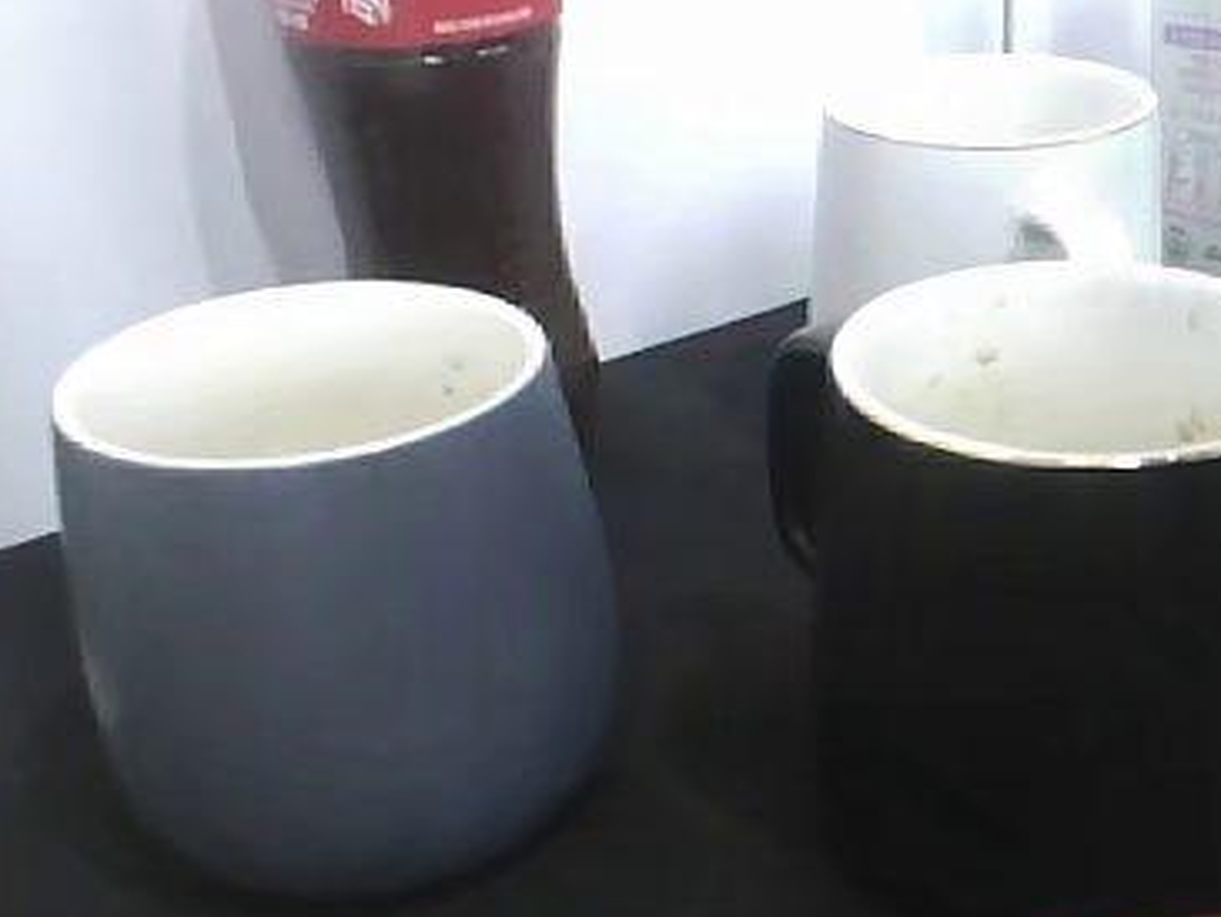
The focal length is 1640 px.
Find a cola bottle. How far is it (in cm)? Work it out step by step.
Location: (429, 85)
Edge pixels: (323, 168), (556, 146)
Span in the image = √((556 - 323)² + (168 - 146)²) = 234 px
Real span ≈ 5.1 cm
Depth = focal length × real span / span in the image = 1640 × 5.1 / 234 = 35.7 cm
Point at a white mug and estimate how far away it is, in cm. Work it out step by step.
Location: (985, 169)
Edge pixels: (817, 190), (1159, 190)
Span in the image = 1159 - 817 = 342 px
Real span ≈ 8.0 cm
Depth = focal length × real span / span in the image = 1640 × 8.0 / 342 = 38.4 cm
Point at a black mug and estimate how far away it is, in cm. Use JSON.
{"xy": [1085, 600], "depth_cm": 23.3}
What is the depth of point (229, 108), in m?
0.39
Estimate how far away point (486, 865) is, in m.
0.28
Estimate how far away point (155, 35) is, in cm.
36.9
